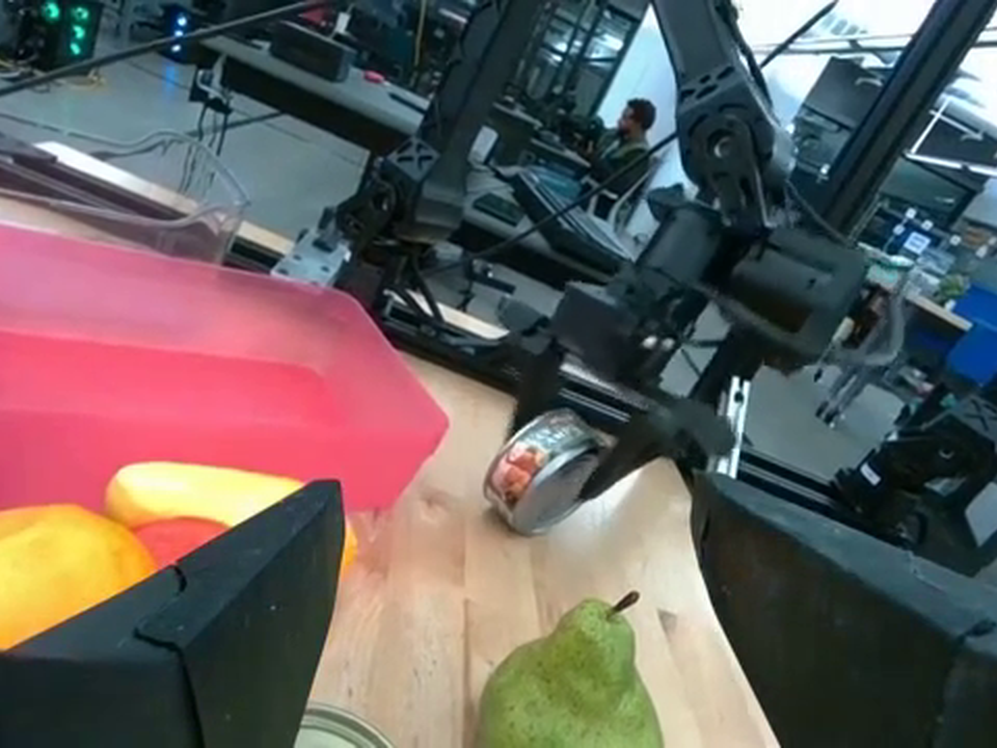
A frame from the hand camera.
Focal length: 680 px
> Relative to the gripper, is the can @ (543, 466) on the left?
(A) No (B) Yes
A
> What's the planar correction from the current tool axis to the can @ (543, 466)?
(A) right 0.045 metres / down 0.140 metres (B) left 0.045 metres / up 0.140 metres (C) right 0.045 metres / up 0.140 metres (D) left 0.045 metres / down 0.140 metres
A
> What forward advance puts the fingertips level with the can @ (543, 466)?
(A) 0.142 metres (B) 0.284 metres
B
